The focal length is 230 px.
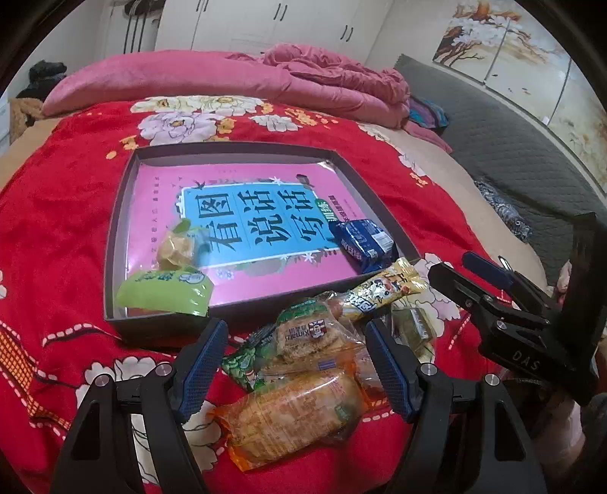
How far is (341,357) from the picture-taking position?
13.7 centimetres

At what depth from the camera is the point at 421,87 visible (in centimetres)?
131.8

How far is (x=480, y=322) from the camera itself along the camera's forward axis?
0.101 metres

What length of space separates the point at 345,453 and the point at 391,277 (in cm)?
15.0

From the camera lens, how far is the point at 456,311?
24.0 cm

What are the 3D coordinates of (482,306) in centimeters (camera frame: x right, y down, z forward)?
(10.9, 2.7, 10.6)

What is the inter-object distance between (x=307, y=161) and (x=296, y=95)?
0.415m

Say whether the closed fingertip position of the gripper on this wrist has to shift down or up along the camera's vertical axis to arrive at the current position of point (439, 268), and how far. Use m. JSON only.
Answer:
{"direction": "up", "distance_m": 0.030}

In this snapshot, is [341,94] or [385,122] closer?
[341,94]

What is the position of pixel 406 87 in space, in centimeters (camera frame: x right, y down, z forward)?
(55.6, -89.1, 86.8)

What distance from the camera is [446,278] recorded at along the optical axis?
13.6 centimetres

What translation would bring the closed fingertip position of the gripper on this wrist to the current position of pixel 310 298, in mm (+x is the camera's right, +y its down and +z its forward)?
(8, -8, 35)

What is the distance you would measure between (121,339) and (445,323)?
1.015ft

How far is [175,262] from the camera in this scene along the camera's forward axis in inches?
6.06

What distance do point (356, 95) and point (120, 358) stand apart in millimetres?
944

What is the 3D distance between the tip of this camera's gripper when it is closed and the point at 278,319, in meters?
0.029

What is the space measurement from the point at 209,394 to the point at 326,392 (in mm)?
77

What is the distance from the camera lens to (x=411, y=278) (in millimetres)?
197

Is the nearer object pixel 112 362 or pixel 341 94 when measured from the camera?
pixel 112 362

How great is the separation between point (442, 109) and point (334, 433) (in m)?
1.881

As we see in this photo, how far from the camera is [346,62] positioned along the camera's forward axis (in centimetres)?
71.1

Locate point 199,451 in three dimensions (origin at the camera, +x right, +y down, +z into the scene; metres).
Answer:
(-0.062, 0.119, 0.100)

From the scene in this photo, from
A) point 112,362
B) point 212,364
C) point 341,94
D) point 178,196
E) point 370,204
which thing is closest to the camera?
point 212,364

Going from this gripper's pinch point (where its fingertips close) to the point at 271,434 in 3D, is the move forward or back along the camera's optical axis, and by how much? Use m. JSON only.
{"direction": "back", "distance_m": 0.024}

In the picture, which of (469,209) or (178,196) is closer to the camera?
(178,196)

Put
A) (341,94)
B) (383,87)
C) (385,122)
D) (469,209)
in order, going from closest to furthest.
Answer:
1. (469,209)
2. (341,94)
3. (383,87)
4. (385,122)

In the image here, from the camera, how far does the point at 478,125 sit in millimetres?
994
